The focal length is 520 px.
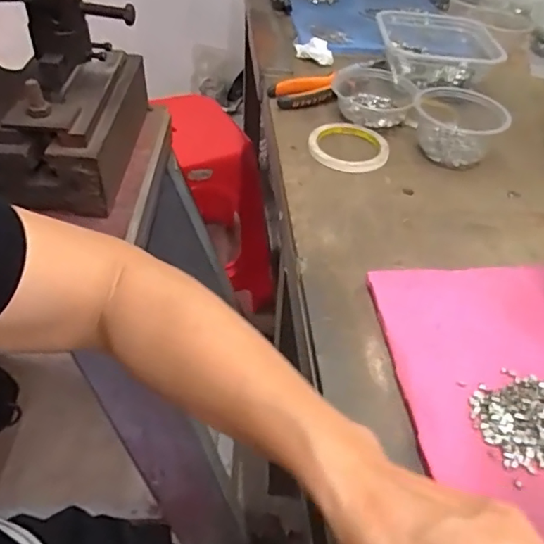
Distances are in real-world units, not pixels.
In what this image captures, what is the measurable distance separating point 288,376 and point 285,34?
0.74m

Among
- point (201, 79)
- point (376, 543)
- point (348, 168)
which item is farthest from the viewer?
point (201, 79)

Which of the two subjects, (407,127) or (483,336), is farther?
(407,127)

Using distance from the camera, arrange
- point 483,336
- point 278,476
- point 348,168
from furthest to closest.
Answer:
point 278,476 → point 348,168 → point 483,336

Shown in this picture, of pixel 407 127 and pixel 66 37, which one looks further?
pixel 407 127

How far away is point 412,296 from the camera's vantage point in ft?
1.47

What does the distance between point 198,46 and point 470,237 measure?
1375 millimetres

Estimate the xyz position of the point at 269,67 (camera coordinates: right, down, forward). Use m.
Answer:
(-0.004, -0.302, 0.757)

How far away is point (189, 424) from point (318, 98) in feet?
1.57

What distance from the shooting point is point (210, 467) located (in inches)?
30.95

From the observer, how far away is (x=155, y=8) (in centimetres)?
160.8

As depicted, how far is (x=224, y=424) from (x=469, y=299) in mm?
240

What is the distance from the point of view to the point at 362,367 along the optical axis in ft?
1.35

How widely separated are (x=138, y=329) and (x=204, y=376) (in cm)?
5.3

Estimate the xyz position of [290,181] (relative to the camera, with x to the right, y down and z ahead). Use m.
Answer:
(0.021, -0.100, 0.573)

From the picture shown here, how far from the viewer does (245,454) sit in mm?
1083

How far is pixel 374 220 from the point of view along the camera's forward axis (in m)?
0.54

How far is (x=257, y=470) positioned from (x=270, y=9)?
2.889ft

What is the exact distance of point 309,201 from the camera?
552 mm

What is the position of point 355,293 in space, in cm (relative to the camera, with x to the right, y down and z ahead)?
(7.5, 1.8, 46.3)

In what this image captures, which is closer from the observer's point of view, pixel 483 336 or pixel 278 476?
pixel 483 336

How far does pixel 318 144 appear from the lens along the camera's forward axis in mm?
614

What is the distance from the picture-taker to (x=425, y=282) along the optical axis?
0.46 metres
